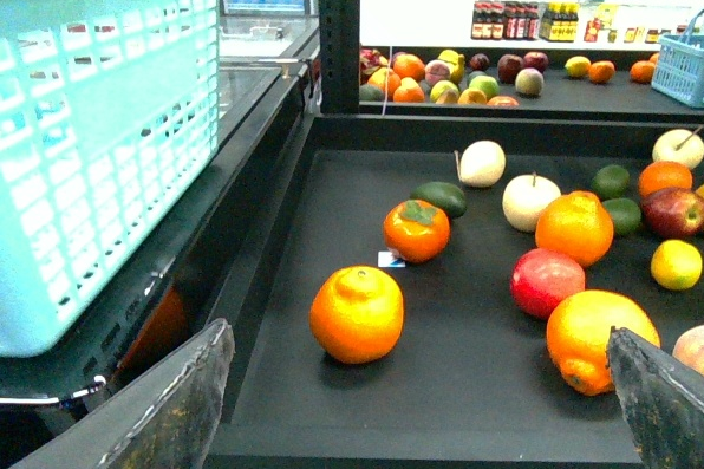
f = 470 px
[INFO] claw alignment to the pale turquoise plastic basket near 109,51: Left 0.17 m, up 0.03 m
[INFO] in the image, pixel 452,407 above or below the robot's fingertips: Below
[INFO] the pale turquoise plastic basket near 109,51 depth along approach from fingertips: 0.23 m
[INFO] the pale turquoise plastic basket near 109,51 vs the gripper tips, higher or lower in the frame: Higher
